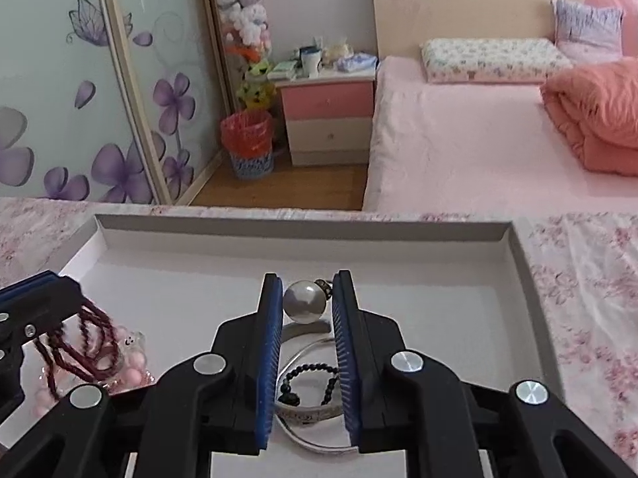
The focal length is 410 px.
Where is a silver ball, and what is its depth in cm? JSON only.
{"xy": [302, 300], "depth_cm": 12.5}
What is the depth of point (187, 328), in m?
0.239
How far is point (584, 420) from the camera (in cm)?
14.1
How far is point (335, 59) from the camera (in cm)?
195.1
